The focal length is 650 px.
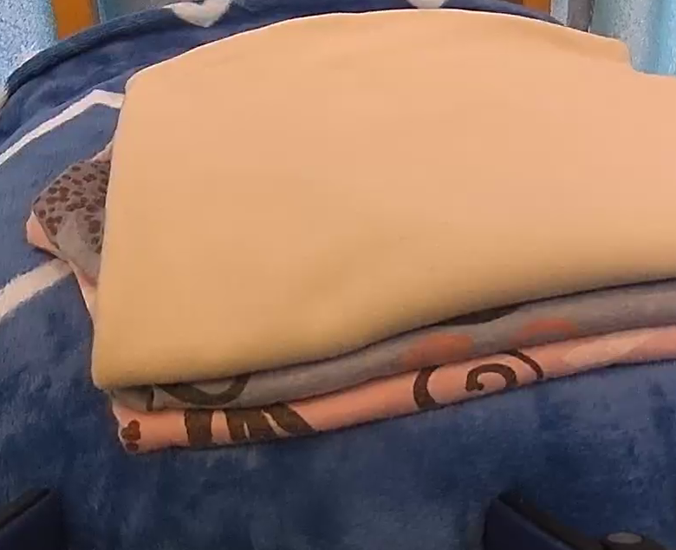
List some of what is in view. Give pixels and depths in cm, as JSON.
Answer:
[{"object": "plush blue blanket", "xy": [288, 485], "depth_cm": 13.7}]

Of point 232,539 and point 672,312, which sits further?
point 672,312

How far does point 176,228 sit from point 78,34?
0.286 m

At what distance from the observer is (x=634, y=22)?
21.84 inches

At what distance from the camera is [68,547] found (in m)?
0.124

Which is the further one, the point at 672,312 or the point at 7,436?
the point at 672,312

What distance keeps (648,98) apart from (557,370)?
141 mm

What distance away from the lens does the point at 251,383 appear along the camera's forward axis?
14.3 centimetres

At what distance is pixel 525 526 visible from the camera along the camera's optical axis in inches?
4.31

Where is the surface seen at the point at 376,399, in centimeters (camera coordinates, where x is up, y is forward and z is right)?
(-2.9, 14.8, 0.9)

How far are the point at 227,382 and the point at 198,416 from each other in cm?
1.1

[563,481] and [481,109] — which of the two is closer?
[563,481]

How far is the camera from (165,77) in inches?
9.32

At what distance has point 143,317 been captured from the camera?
0.461ft

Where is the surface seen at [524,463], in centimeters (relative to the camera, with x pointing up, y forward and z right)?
(-4.3, 14.3, 4.4)

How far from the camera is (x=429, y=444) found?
0.145m

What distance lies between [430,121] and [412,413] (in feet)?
0.298

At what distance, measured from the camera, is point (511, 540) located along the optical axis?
0.115m
